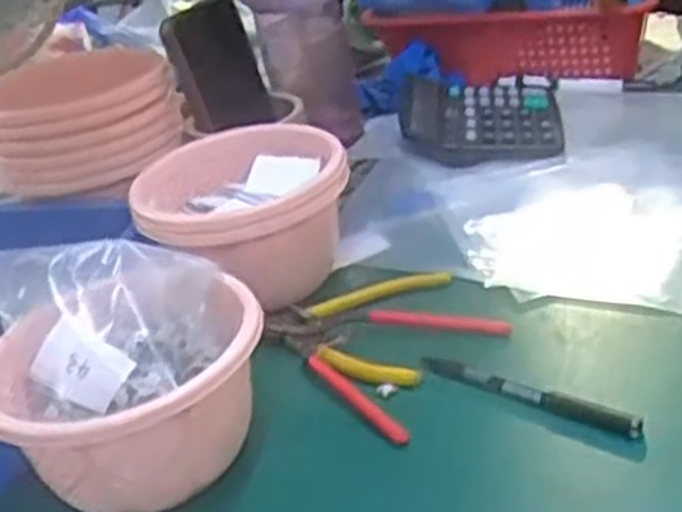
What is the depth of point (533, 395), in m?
0.569
